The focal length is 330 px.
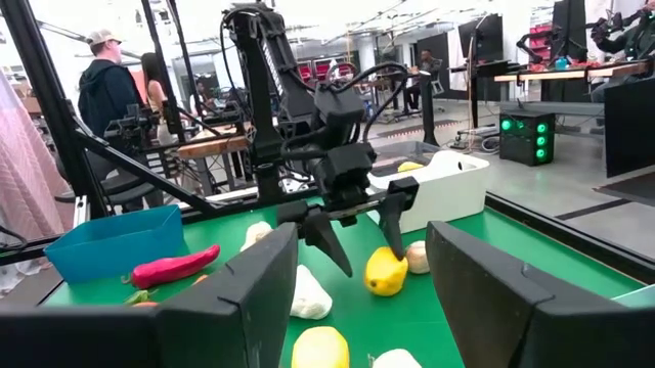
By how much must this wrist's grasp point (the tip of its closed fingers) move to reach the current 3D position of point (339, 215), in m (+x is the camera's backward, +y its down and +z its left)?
(-0.314, 0.023, -0.006)

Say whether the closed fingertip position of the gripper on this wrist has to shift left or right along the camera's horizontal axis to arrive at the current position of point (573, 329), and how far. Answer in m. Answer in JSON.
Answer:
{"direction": "right", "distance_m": 0.026}

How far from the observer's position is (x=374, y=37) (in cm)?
447.0

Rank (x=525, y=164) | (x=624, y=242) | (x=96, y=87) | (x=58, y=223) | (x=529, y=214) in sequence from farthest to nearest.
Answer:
(x=525, y=164)
(x=58, y=223)
(x=96, y=87)
(x=624, y=242)
(x=529, y=214)

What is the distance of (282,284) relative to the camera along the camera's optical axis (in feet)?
0.283

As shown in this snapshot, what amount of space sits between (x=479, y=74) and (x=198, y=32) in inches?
130.36

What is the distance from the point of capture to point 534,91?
3.468 meters

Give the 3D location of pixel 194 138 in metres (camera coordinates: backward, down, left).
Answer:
(-2.338, -0.309, 0.926)

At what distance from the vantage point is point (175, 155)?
2.125m

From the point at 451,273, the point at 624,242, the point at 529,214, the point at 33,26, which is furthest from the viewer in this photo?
the point at 624,242

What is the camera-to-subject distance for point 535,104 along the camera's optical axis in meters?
3.277

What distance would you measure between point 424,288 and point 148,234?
0.452 metres

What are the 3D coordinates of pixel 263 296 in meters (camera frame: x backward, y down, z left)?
(-0.072, 0.025, 0.014)

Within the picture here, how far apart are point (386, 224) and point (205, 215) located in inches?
18.58

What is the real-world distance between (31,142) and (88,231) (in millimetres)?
3311

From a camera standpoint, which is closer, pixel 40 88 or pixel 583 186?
pixel 40 88

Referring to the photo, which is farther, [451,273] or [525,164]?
[525,164]

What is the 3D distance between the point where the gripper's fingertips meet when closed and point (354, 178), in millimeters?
302

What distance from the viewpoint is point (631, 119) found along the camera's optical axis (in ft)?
8.252

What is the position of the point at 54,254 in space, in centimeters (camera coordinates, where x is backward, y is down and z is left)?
(-52.9, 11.6, 43.6)

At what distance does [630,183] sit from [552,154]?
79.3 cm

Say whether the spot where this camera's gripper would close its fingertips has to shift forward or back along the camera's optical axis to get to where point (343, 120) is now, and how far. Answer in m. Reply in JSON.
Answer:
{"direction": "forward", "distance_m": 0.297}

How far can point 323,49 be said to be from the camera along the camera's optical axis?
4.407m

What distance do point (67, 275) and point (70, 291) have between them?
3.5 cm

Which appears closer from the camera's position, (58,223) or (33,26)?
(33,26)

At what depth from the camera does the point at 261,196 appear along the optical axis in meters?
0.757

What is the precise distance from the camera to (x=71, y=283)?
54.6cm
